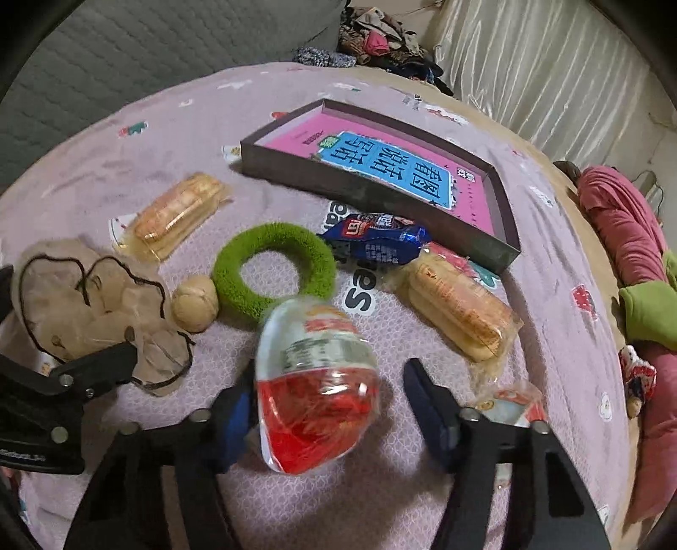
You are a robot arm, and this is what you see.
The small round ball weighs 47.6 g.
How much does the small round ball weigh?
The small round ball weighs 47.6 g.
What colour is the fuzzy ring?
The fuzzy ring is green.
Which is closest to the camera between the point at (304, 376) and the dark shallow box near (360, 186)?
point at (304, 376)
What's the as-the-crow-flies distance from the small wrapped sweet near (512, 402) to the blue snack bag near (381, 243) in cm? Number only.
12.1
Please determine whether the packet near (317, 381) is closer to the camera than the beige ball near (196, 303).
yes
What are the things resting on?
They are on a bed with a patterned, pale pinkish-purple cover.
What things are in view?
Shallow box, fuzzy ring, wrapped snacks, small ball, scrunchie, egg-shaped package, curtain, gripper.
